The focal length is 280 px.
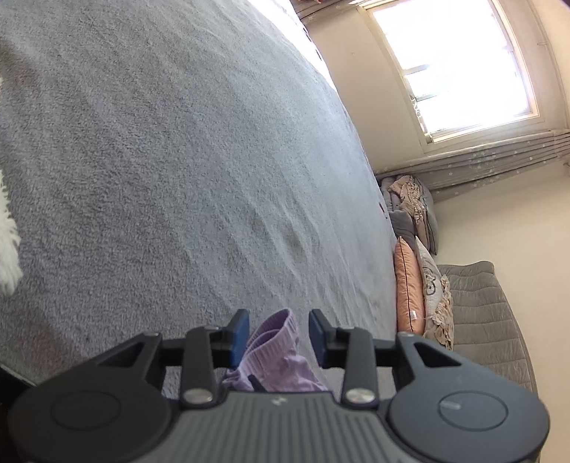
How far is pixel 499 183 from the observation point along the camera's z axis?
6.815 ft

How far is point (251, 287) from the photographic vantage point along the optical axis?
0.281 m

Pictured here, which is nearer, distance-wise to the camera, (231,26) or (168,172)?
(168,172)

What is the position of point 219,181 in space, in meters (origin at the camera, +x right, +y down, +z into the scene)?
(-0.068, -0.053, 0.283)

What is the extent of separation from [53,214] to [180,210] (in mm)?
112

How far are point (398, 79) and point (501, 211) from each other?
1497mm

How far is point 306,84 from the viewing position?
78.5cm

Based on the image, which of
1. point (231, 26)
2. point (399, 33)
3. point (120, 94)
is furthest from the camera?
point (399, 33)

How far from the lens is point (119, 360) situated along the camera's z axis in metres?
0.071

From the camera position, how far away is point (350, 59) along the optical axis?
203.3cm

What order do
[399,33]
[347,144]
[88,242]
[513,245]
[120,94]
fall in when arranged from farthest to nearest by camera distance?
[399,33], [513,245], [347,144], [120,94], [88,242]

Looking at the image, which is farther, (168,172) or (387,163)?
(387,163)

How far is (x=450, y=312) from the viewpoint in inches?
38.11

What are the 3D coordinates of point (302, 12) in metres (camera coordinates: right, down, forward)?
(0.153, -1.835, 1.775)

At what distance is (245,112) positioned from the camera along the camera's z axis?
0.374 m

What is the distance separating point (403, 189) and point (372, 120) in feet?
2.197

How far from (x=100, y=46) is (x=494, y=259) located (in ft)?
7.497

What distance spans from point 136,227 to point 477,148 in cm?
262.8

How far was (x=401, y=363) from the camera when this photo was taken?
0.257 ft

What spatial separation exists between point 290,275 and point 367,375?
291 millimetres

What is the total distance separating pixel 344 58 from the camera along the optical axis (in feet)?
6.679

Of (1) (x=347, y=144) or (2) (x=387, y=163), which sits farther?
(2) (x=387, y=163)

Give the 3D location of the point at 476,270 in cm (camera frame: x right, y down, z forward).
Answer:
(129.5, 24.2, 153.7)
